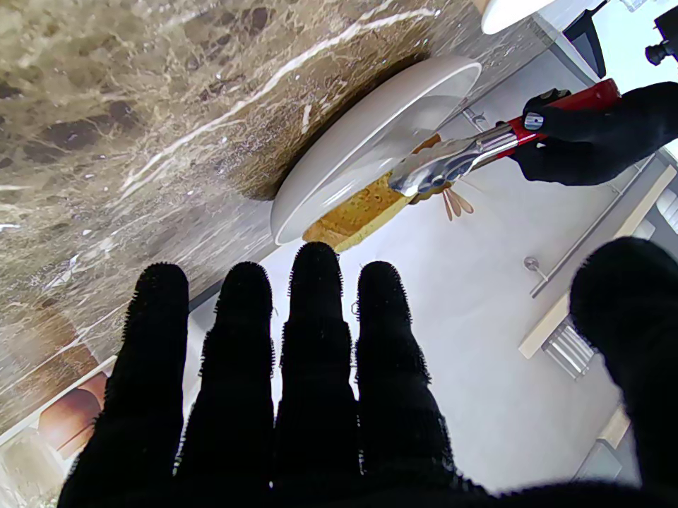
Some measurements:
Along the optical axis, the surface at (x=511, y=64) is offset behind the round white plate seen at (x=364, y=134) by 0.427 m.
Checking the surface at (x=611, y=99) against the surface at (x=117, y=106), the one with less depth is the surface at (x=117, y=106).
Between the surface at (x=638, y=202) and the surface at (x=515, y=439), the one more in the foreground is the surface at (x=515, y=439).
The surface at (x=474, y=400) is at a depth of 0.691 m.
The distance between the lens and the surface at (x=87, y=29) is 0.105 m.
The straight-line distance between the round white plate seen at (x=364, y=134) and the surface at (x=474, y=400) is 0.581 m.
